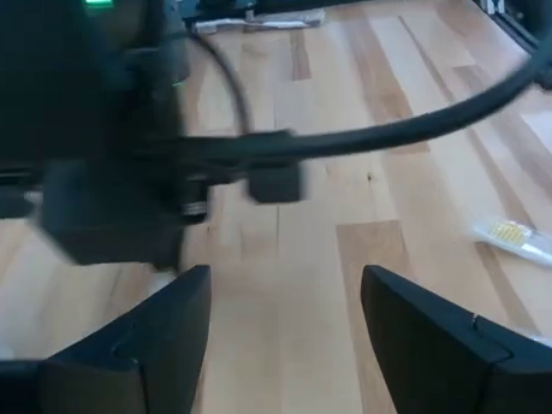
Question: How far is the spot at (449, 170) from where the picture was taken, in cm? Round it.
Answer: around 32 centimeters

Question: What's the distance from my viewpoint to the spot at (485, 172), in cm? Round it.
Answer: around 31 centimeters

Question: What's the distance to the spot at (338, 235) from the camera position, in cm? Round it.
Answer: around 29 centimeters

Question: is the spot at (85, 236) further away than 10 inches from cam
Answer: no

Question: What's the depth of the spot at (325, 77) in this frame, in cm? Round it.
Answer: around 45 centimeters

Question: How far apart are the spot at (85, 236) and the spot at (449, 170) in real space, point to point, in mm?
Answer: around 277 millimeters

